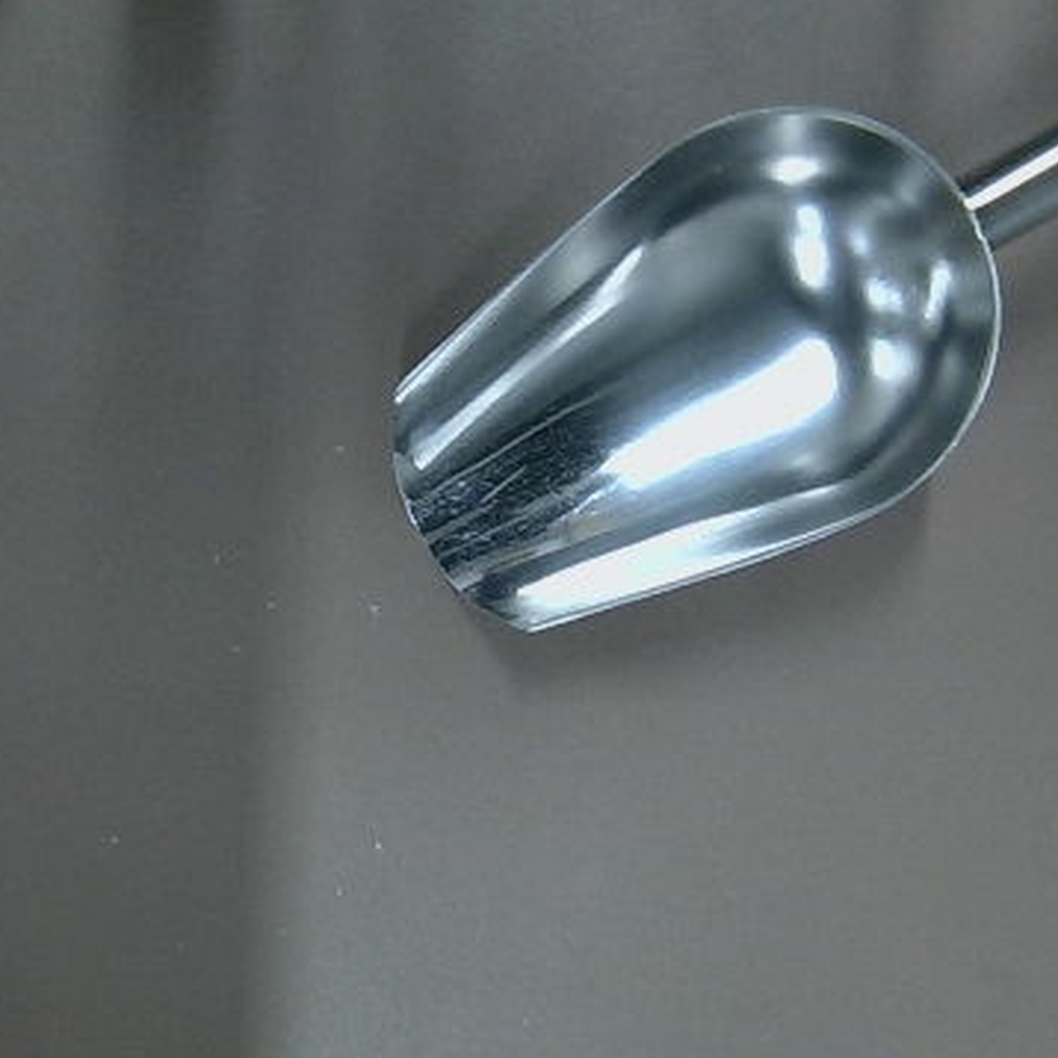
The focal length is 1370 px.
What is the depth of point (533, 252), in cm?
35.6
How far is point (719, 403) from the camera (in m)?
0.330
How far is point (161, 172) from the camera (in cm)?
35.6
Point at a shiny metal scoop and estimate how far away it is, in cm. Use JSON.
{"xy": [752, 350], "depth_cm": 32.8}
